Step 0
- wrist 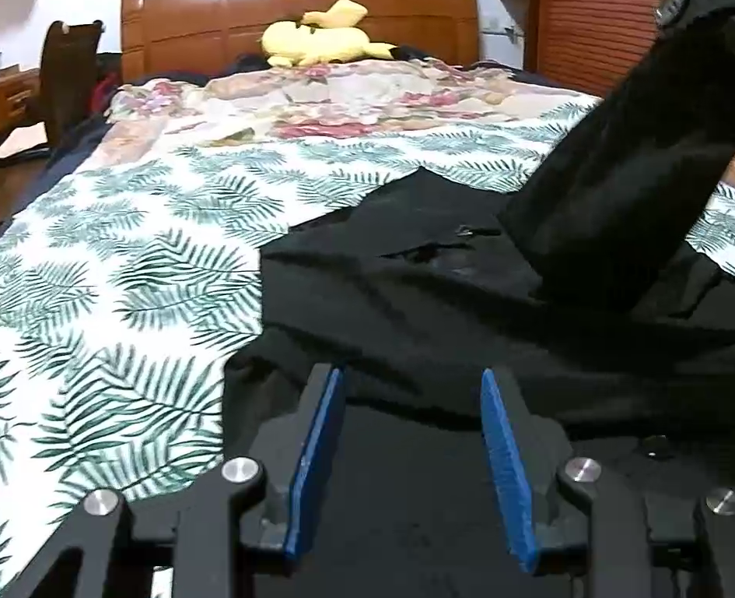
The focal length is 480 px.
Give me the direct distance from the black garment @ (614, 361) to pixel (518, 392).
235 millimeters
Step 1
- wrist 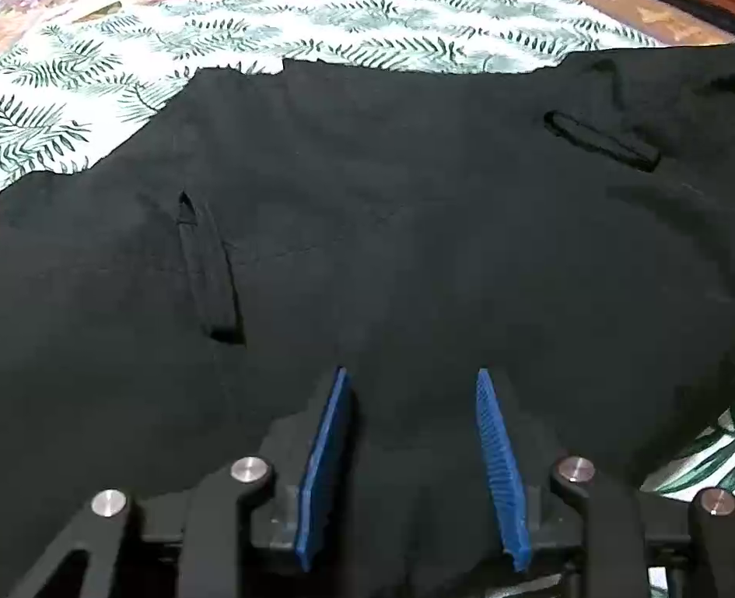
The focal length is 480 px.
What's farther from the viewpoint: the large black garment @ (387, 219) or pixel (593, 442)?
the large black garment @ (387, 219)
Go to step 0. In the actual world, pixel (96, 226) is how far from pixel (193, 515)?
633 millimeters
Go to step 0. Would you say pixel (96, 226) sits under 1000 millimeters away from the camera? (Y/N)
Y
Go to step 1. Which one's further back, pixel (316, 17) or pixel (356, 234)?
pixel (316, 17)
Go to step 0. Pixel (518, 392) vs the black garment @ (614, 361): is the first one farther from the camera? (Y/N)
N
